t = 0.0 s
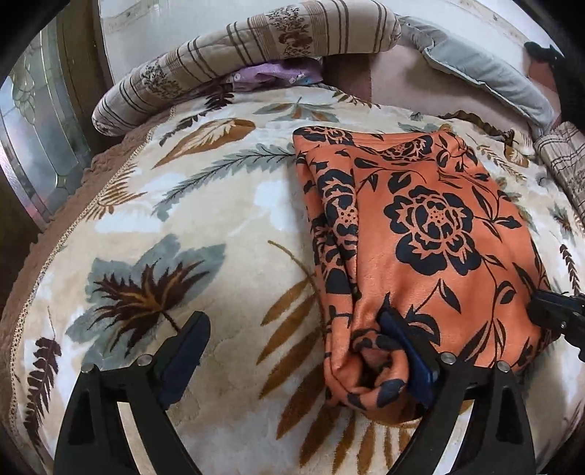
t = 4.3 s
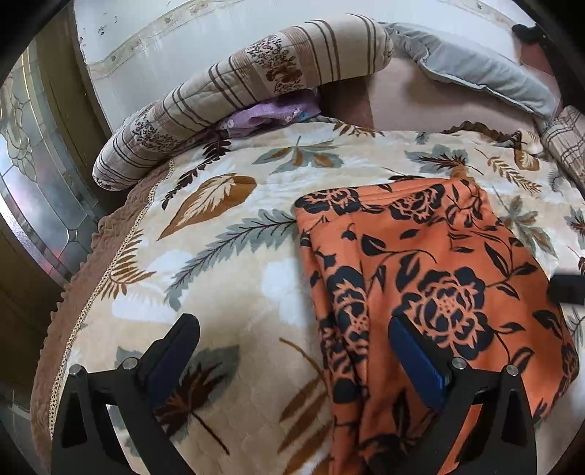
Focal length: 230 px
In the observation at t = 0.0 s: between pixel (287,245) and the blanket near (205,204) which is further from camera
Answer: The blanket near (205,204)
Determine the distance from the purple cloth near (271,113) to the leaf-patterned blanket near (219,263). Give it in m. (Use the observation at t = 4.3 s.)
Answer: About 0.312 m
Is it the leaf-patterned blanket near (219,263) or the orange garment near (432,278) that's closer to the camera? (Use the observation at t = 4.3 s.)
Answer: The orange garment
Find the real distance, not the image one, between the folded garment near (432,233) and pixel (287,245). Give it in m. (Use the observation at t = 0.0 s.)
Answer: About 0.106 m
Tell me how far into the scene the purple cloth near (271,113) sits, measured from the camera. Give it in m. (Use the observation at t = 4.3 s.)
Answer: About 0.375 m
